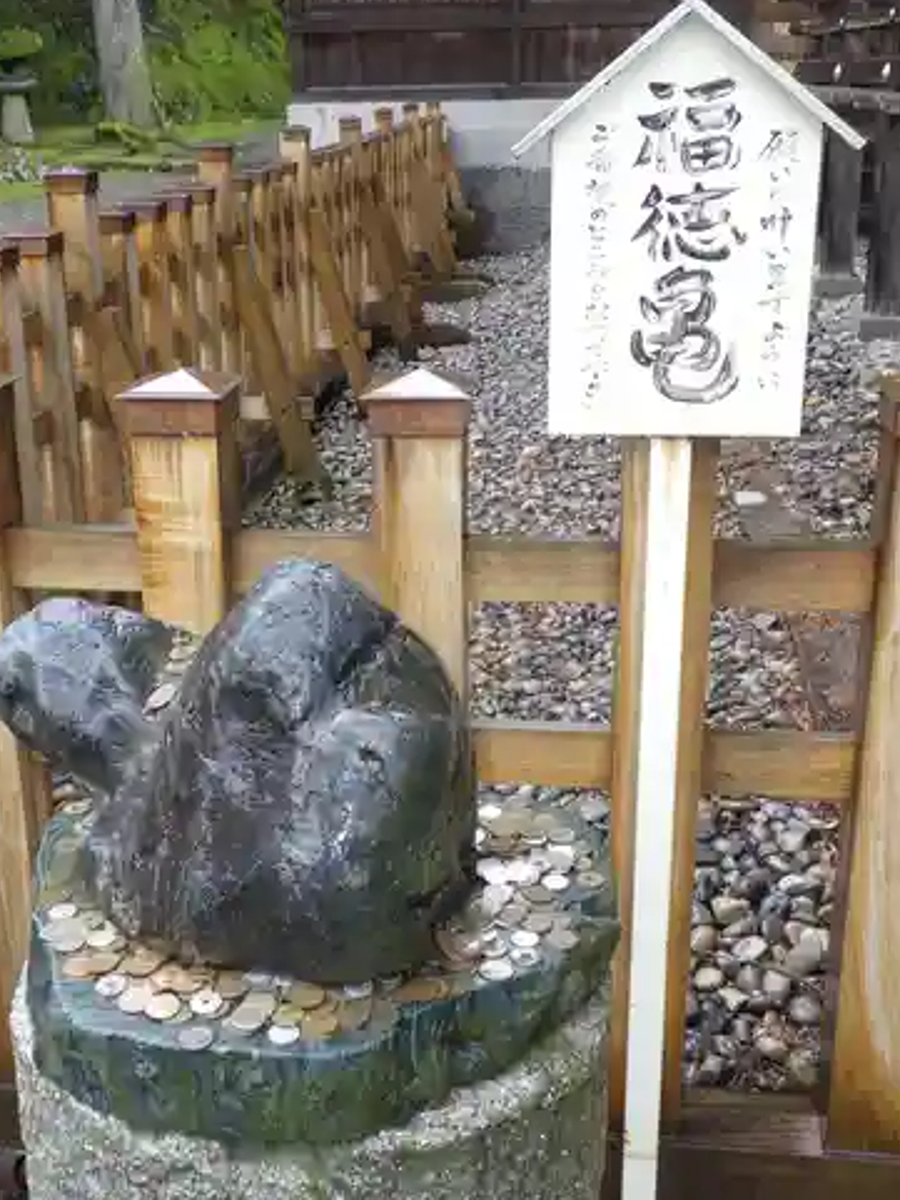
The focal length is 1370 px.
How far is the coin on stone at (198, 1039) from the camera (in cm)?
137.4
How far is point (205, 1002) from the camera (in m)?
1.429
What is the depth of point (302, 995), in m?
1.435
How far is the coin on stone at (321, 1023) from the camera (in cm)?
139.2
